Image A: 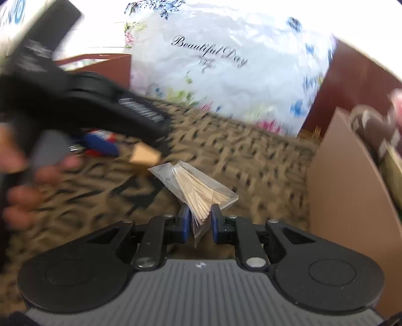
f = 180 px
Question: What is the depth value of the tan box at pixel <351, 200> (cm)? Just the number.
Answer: 12

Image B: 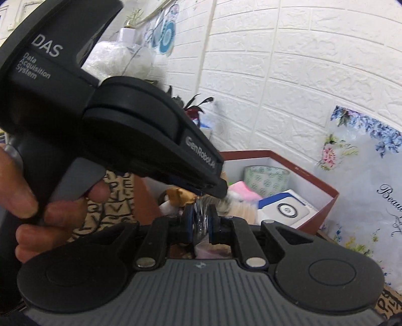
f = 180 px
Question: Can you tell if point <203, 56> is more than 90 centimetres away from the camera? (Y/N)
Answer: N

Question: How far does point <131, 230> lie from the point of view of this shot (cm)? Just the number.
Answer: 8

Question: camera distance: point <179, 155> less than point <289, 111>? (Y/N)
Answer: Y

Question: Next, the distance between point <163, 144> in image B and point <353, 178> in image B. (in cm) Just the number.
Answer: 37

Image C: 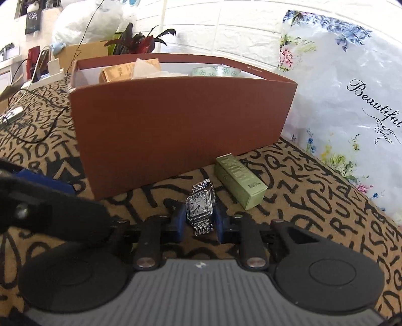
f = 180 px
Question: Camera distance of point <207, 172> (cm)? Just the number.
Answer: 21

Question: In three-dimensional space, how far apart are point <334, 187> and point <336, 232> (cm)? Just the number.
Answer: 9

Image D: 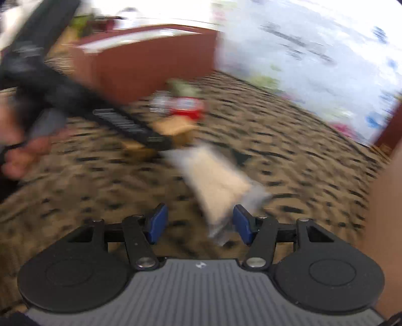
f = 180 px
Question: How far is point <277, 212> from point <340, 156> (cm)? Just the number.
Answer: 18

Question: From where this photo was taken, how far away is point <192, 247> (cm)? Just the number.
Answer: 14

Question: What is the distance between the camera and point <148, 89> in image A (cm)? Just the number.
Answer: 45

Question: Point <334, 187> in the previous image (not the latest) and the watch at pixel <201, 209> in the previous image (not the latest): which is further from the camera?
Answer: point <334, 187> in the previous image (not the latest)

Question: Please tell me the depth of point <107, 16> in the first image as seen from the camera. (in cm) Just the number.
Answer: 36

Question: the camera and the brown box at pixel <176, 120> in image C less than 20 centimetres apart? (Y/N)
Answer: Y

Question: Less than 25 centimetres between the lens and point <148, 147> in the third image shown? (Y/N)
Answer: Y

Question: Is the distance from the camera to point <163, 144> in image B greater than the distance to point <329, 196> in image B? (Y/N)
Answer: N

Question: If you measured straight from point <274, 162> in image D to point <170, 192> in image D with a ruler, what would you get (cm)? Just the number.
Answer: 13

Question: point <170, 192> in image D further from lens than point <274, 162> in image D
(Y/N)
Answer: N

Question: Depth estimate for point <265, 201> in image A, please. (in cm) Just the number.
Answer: 21

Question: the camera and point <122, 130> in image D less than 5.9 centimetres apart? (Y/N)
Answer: N

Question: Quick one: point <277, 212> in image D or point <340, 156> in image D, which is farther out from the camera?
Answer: point <340, 156> in image D

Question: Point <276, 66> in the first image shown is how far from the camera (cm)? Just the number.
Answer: 31

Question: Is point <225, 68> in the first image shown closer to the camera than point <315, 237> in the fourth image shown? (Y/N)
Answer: N

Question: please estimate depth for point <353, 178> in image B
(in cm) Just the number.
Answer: 28

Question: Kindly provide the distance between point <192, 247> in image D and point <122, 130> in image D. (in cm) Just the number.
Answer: 11

